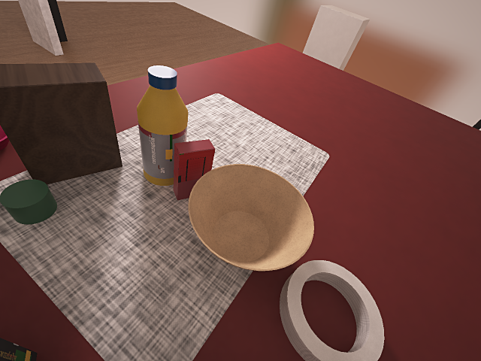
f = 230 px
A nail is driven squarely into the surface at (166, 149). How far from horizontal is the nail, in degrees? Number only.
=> 0
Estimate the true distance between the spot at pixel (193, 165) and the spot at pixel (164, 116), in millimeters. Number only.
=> 66
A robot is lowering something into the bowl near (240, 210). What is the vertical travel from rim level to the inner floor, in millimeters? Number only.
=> 59
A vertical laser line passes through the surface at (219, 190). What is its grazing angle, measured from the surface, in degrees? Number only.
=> 31
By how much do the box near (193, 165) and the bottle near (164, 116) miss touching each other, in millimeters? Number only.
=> 11
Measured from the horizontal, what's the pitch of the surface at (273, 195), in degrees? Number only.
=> 60
